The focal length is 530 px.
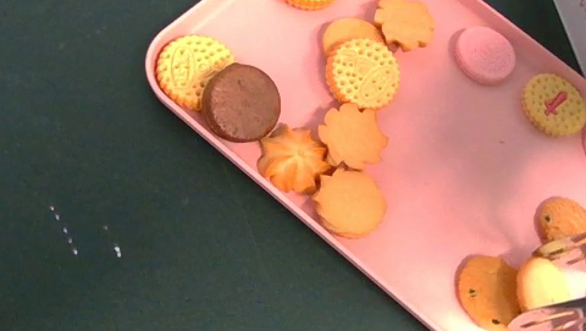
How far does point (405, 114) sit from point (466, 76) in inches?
2.34

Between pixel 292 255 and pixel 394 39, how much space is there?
0.16 meters

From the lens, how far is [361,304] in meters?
0.29

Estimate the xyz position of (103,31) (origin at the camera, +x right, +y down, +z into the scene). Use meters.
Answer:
(-0.115, -0.082, 0.321)

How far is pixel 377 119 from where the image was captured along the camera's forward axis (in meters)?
0.33

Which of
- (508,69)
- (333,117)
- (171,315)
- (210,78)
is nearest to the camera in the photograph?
(171,315)

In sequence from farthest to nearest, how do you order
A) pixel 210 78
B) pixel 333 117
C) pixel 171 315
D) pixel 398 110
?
1. pixel 398 110
2. pixel 333 117
3. pixel 210 78
4. pixel 171 315

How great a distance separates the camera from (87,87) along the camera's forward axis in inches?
12.03

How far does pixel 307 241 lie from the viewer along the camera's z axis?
0.30m

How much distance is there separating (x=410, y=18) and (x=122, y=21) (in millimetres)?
188

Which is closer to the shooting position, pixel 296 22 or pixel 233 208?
pixel 233 208

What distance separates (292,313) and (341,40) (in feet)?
0.56

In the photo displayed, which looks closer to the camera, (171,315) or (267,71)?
(171,315)

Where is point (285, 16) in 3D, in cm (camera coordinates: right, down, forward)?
(-0.5, -9.9, 35.0)

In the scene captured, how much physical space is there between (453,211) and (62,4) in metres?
0.27

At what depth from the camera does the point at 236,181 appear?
0.991ft

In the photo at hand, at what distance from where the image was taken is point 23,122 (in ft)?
0.95

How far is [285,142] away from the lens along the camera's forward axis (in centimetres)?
30.3

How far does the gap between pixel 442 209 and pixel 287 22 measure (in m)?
0.16

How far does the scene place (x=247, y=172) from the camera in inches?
11.59

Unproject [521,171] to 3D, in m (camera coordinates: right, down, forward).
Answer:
(0.149, 0.004, 0.341)

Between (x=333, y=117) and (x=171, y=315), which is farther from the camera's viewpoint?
(x=333, y=117)

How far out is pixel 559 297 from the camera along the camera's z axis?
0.962 ft
